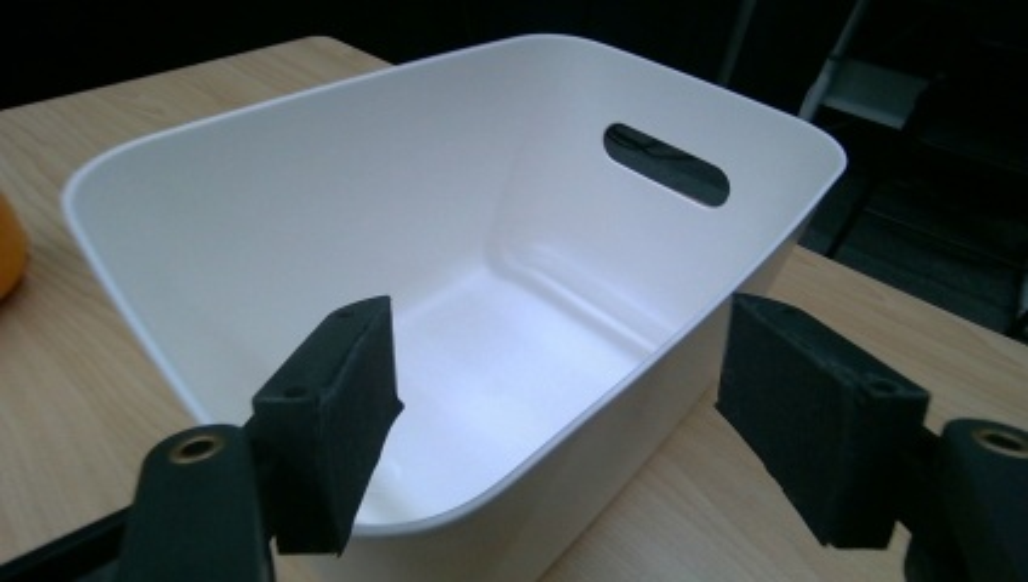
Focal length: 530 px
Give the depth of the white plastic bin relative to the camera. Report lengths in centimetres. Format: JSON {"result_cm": 36.1}
